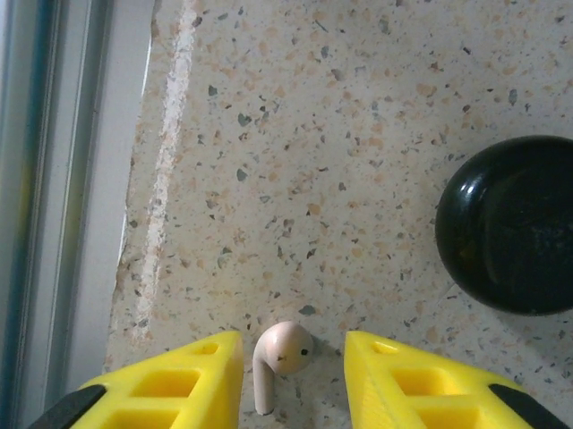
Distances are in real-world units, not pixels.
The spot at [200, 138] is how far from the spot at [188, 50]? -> 2.6 cm
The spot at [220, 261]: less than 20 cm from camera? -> yes
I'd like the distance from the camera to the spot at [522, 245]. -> 9.0 cm
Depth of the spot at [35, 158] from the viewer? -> 11.5 cm
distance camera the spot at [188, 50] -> 10.4 cm
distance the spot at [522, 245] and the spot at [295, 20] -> 8.9 cm
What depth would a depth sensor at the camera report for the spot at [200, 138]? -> 10.6 cm
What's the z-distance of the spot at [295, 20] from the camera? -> 10.2 cm
